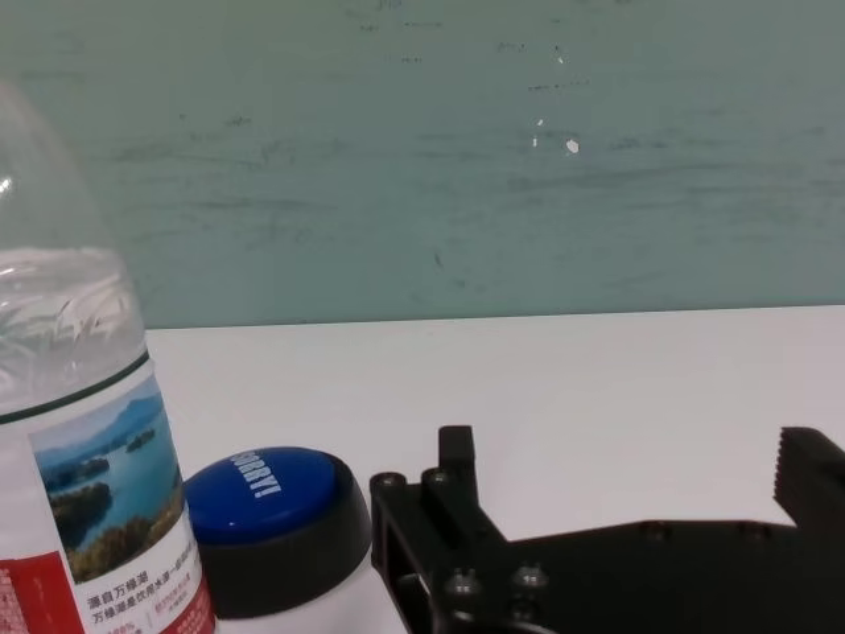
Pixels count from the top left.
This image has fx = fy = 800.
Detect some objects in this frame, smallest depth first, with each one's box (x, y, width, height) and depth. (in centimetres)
- clear plastic water bottle: [0, 85, 214, 549], 19.5 cm
- blue push button: [185, 448, 150, 98], 31.3 cm

